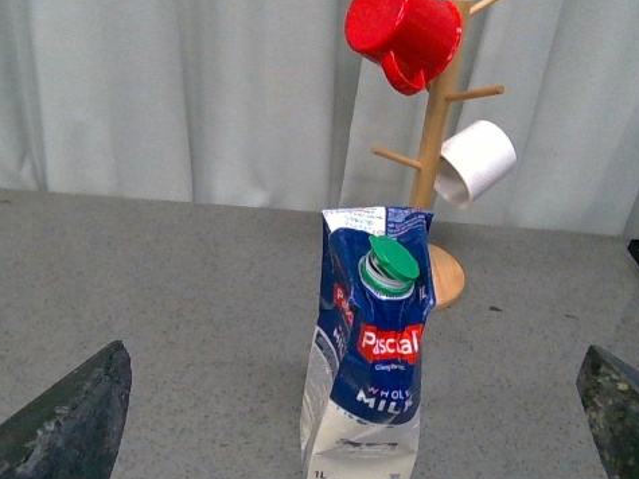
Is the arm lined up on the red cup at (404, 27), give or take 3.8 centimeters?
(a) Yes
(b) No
b
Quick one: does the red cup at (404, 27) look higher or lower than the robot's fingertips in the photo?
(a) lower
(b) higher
b
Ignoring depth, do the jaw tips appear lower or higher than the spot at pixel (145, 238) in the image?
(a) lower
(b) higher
a
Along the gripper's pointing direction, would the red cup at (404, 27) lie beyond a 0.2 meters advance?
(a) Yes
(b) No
a
